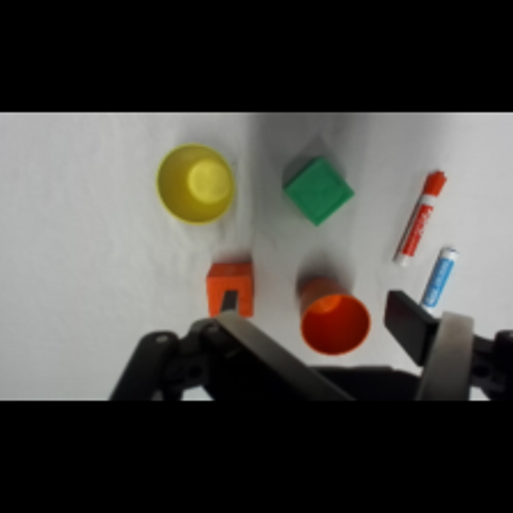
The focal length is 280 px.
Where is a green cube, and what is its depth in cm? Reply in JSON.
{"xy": [317, 188], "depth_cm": 30.7}
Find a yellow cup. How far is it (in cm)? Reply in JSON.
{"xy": [195, 184], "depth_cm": 35.3}
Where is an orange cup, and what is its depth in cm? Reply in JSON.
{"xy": [333, 319], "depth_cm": 38.6}
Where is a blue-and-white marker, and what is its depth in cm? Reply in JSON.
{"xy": [438, 275], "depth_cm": 37.2}
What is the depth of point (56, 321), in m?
0.41
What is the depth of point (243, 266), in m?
0.37
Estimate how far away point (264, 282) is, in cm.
39.3
